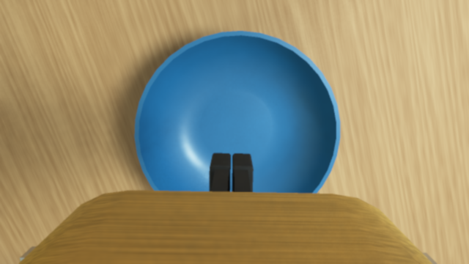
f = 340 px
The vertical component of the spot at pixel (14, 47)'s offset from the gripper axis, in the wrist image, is 62 millimeters up.
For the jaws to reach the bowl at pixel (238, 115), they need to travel 5 millimeters to the right, 7 millimeters up and 124 millimeters forward.
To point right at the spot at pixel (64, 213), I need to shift 149 millimeters to the left and 80 millimeters down.
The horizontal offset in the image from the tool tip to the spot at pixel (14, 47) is 169 millimeters to the left.
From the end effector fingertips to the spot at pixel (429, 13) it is 223 millimeters.
